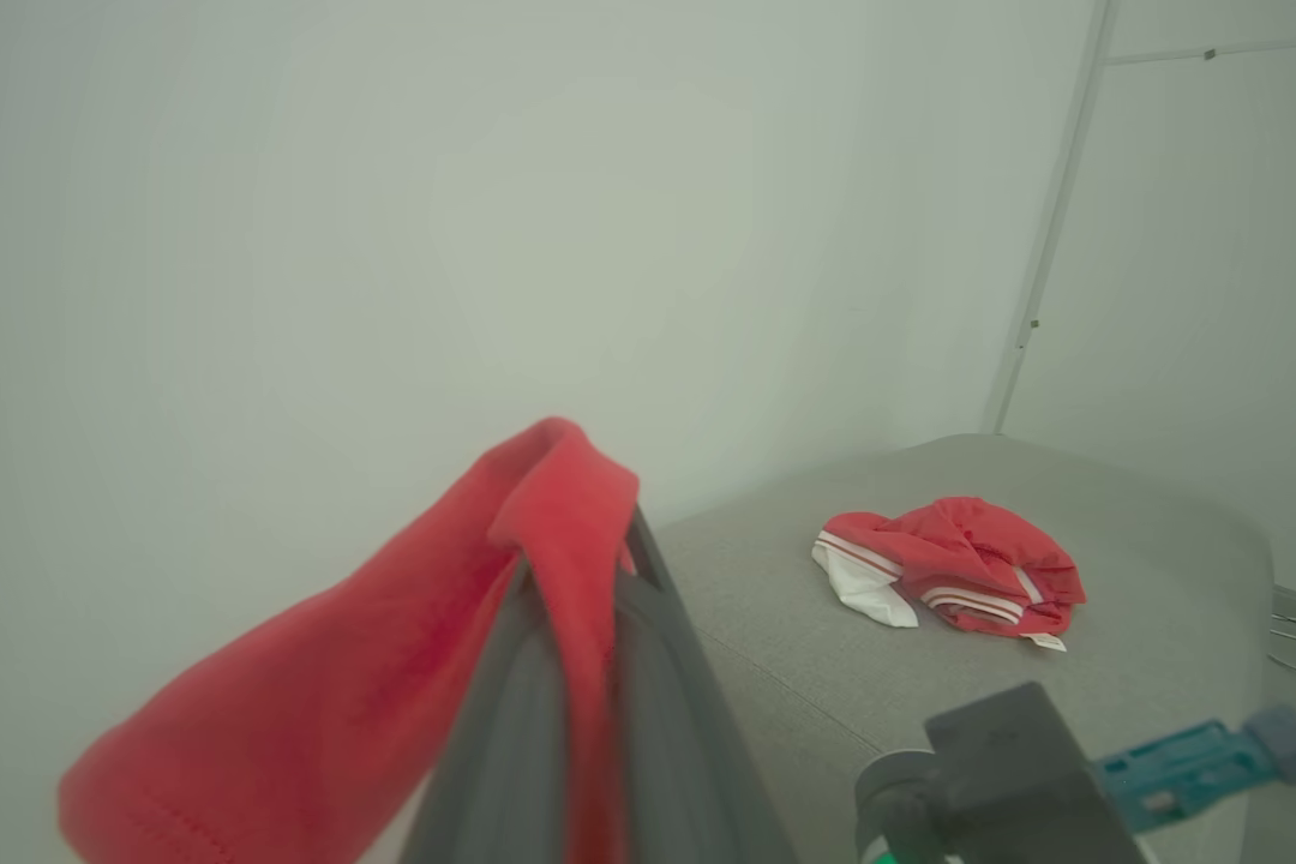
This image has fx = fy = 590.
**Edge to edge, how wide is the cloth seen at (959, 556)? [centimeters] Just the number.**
11.5

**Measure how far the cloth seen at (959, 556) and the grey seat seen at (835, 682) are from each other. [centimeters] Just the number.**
15.5

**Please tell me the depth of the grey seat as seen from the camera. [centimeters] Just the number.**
47.8

